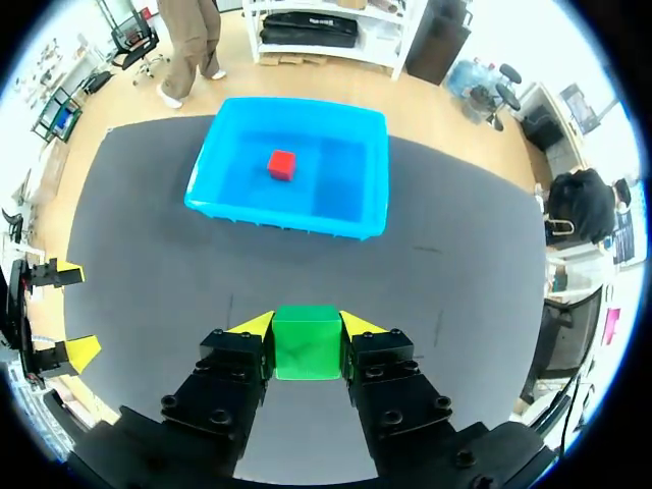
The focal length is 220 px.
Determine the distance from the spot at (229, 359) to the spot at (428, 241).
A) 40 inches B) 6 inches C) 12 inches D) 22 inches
C
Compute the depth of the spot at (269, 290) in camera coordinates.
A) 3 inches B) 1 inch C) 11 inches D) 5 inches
C
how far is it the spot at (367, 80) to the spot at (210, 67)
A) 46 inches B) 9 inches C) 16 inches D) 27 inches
A
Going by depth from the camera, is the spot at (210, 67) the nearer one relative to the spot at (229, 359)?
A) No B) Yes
A
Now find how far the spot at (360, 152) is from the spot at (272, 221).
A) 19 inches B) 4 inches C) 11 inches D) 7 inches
D
